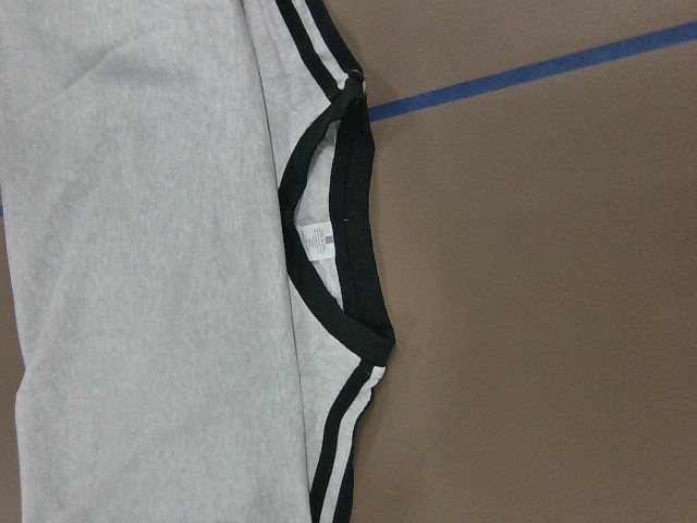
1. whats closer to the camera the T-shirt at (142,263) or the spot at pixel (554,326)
The spot at pixel (554,326), it seems.
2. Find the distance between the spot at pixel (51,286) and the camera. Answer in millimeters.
Maybe 440 mm.
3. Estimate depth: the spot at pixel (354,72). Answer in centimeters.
The depth is 33.3 cm.
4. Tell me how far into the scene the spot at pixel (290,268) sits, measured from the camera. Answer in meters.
0.358 m or so.
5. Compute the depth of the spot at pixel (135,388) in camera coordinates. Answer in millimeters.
Roughly 411 mm from the viewpoint.
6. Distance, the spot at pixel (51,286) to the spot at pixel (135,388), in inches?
I get 4.8 in.
